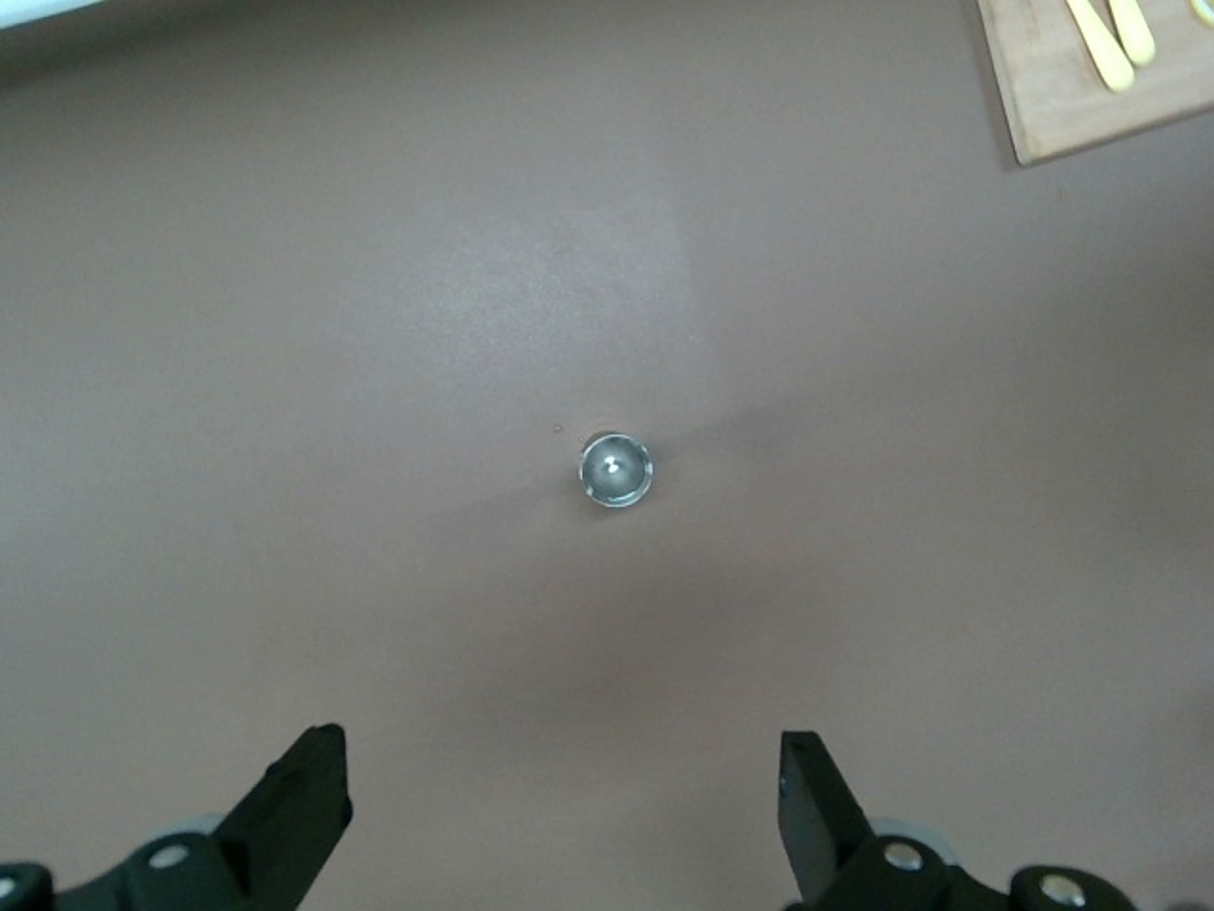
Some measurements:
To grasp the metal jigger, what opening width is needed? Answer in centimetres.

It's about 5.9 centimetres across.

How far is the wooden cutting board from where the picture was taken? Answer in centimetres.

Roughly 56.4 centimetres.

